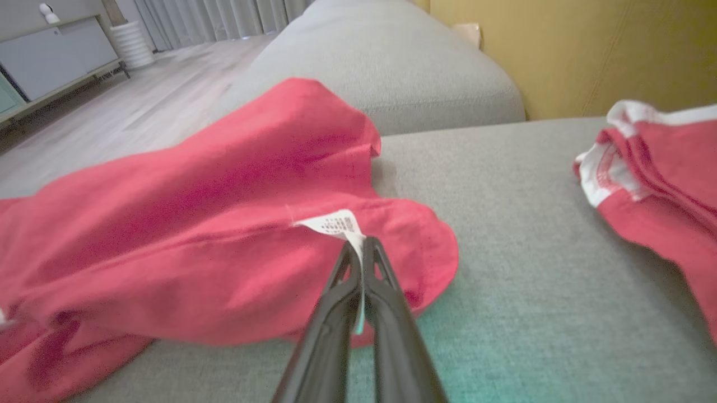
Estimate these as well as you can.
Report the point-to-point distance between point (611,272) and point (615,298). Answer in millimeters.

Around 15 mm.

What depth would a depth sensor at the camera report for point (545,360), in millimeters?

Around 106 mm.

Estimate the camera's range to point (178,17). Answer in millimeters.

Around 2888 mm.

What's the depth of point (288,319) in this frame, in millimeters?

Around 106 mm.

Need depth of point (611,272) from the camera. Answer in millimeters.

Around 131 mm.

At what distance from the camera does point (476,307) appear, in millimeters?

Around 125 mm.

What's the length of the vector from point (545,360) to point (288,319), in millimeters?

Around 102 mm.

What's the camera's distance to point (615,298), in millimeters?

Around 121 mm.

